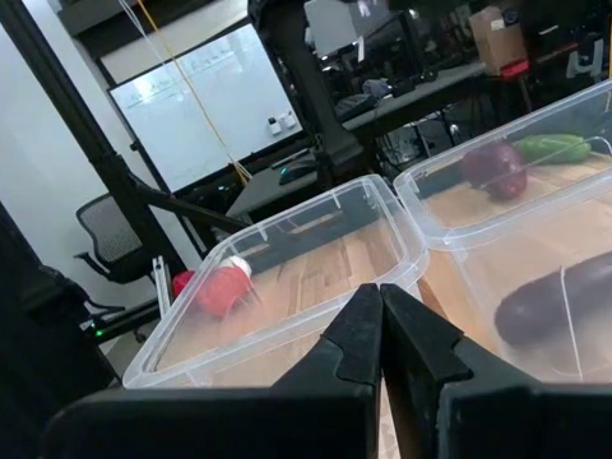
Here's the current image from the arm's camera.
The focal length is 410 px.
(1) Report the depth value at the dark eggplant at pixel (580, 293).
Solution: Somewhere near 0.217 meters.
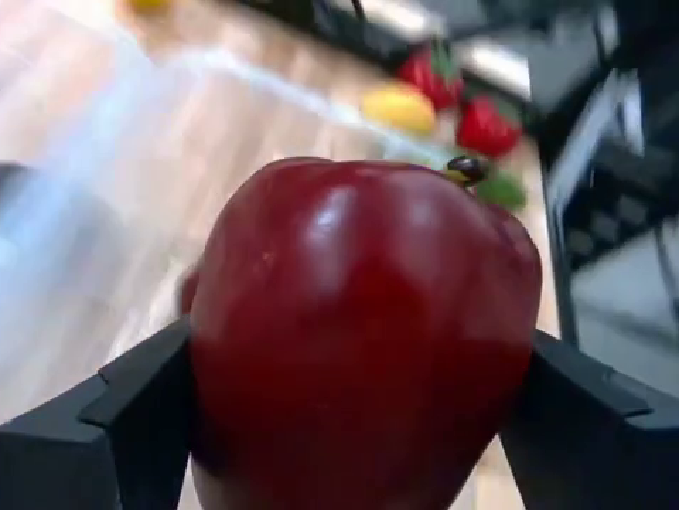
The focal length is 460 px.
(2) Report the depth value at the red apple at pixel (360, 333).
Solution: Somewhere near 0.069 meters.
